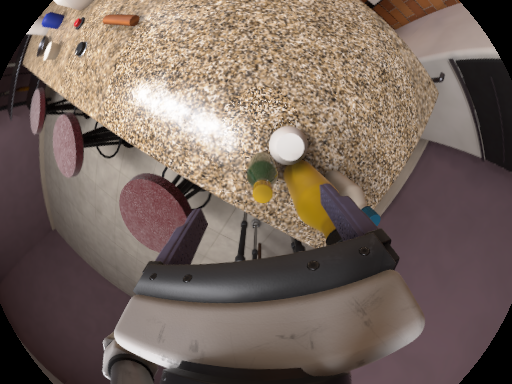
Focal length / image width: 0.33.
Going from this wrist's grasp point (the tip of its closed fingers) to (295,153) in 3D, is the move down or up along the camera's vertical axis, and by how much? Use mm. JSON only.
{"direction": "up", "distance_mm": 95}

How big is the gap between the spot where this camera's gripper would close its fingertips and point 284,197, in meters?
0.337

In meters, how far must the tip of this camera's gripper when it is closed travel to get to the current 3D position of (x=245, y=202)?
0.340

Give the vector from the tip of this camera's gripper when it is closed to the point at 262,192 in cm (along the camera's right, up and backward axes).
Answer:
(0.6, 1.2, -10.6)

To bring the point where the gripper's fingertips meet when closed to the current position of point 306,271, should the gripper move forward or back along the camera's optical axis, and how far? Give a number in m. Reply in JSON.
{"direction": "back", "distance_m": 0.100}

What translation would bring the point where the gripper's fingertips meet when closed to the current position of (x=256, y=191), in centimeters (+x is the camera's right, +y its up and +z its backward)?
(-0.3, 1.4, -10.5)

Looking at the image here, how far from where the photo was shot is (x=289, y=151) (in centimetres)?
34.4

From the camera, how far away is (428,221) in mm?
887

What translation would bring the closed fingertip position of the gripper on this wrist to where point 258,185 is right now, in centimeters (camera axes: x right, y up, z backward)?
(0.0, 2.3, -10.2)

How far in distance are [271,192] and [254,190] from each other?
2.6 centimetres

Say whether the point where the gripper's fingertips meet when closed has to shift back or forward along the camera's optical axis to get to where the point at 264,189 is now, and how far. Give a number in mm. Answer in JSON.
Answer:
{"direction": "forward", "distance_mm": 104}

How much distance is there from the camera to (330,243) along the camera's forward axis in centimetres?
18.2

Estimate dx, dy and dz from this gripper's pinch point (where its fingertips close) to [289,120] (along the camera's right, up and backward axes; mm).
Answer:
(81, 194, -243)

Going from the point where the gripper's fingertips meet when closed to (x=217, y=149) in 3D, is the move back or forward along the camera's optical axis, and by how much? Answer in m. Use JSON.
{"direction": "forward", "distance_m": 0.278}

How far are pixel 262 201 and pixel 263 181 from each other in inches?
1.25

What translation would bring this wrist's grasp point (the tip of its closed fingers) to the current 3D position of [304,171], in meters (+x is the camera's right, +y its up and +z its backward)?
(0.095, 0.055, -0.182)

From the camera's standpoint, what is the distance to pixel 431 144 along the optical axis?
1051 millimetres

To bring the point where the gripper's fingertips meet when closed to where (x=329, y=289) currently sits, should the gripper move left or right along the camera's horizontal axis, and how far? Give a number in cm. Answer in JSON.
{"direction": "right", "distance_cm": 2.0}

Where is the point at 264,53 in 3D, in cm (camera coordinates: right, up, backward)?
(2.1, 35.0, -32.4)

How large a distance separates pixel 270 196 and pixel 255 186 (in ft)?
0.092
